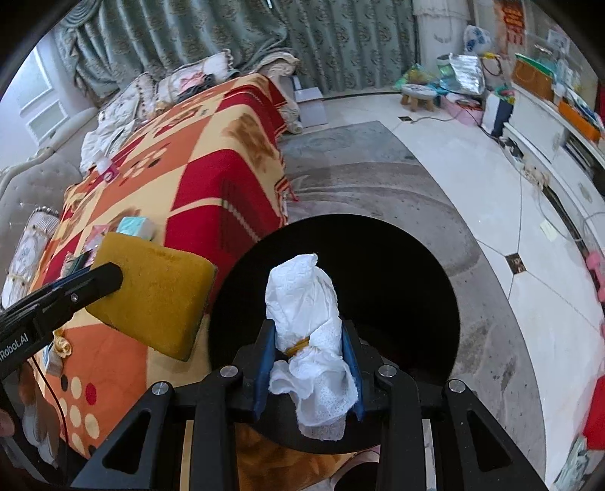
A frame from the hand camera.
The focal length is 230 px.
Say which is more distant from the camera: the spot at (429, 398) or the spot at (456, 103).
The farther one is the spot at (456, 103).
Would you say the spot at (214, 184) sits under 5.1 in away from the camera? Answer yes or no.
No
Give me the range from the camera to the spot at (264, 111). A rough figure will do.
I'd say 22 in.
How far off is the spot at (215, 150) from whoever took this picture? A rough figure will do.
Estimated at 13 in.
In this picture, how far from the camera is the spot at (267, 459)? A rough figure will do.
It's 6 in away.
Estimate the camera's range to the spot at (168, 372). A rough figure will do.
Around 6 in.
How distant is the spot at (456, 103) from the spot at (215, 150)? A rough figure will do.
~66 in
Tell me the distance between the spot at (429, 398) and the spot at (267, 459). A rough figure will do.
~7 in
